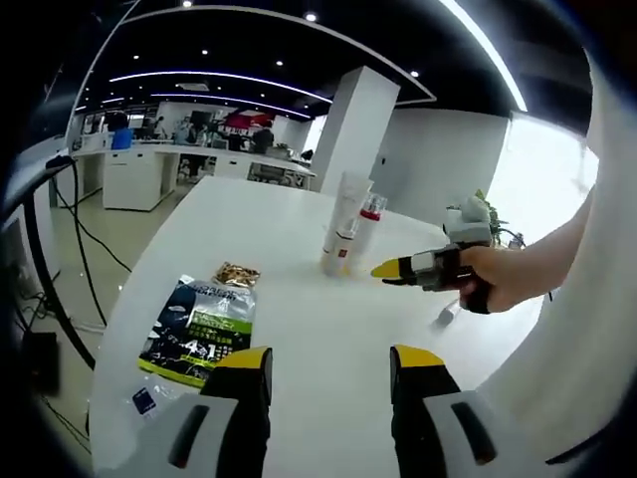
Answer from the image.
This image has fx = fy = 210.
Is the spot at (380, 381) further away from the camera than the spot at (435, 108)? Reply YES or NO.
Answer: NO
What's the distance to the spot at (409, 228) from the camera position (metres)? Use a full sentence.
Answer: The photo places the spot at (409, 228) at a depth of 1.09m.
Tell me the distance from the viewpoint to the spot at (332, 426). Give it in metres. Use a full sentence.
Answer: From where the picture was taken, the spot at (332, 426) is about 0.14m away.
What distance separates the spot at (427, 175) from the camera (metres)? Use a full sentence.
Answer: The distance between the lens and the spot at (427, 175) is 2.72m.
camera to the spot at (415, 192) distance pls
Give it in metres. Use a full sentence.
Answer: In this image, the depth of the spot at (415, 192) is roughly 2.89m.
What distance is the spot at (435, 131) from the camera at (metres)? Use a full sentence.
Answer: The photo places the spot at (435, 131) at a depth of 2.57m.
